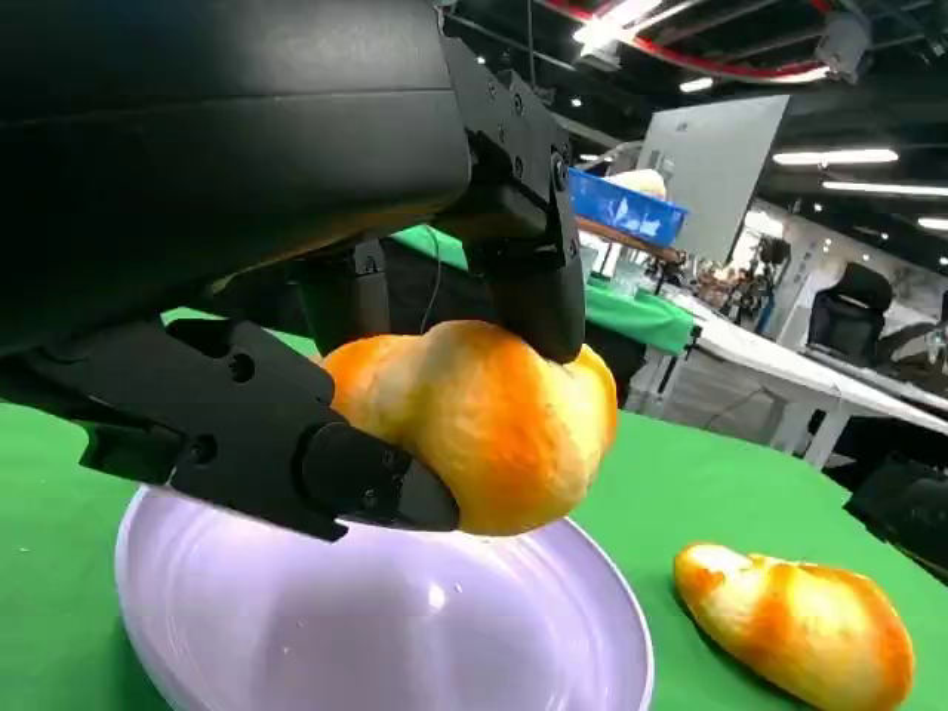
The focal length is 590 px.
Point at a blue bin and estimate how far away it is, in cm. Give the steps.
Pixel: (640, 215)
Endpoints: (614, 229), (628, 190)
Size in pixels = √((628 - 614)² + (229 - 190)²) = 41 px
Real size ≈ 6.8 cm
Distance from the camera = focal length × real size / size in pixels = 590 × 6.8 / 41 = 97.9 cm
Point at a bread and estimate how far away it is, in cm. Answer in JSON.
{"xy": [815, 628], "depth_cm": 24.1}
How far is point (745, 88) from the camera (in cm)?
549.6
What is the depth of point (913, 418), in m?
1.090
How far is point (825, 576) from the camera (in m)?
0.265
